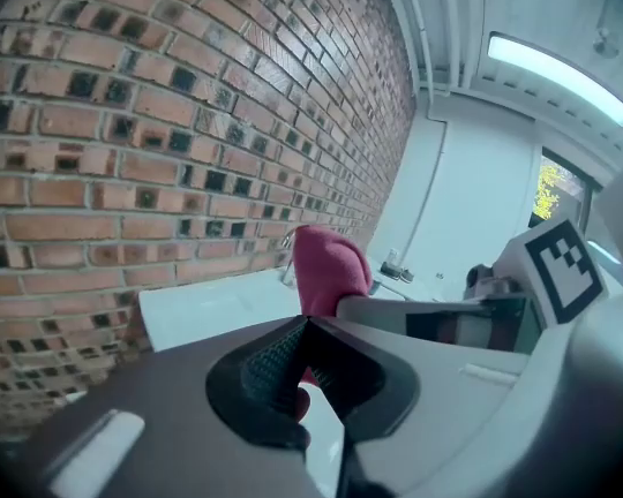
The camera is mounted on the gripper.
cloth in frame ... yes
